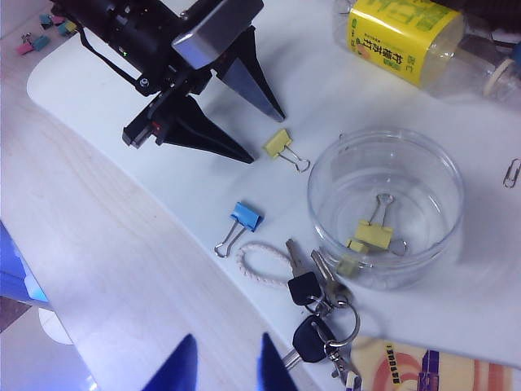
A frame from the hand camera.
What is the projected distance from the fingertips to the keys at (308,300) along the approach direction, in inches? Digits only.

5.0

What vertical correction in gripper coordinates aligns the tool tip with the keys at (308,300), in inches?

down by 4.9

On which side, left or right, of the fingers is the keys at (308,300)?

right

